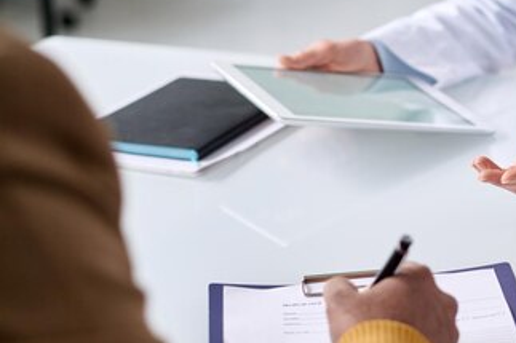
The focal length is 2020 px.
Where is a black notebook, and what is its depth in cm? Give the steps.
Location: (182, 120)
Opposite edges: (112, 131), (262, 112)
Size in the image = √((262 - 112)² + (131 - 112)²) = 151 px
Real size ≈ 14.6 cm
Depth = focal length · real size / size in the image = 2020 · 14.6 / 151 = 195.3 cm
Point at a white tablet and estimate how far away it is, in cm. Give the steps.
Location: (350, 101)
Opposite edges: (213, 66), (488, 130)
Size in the image = √((488 - 213)² + (130 - 66)²) = 282 px
Real size ≈ 27.6 cm
Depth = focal length · real size / size in the image = 2020 · 27.6 / 282 = 197.7 cm
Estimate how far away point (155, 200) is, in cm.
180.0
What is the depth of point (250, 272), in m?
1.667
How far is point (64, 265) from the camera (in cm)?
110.4
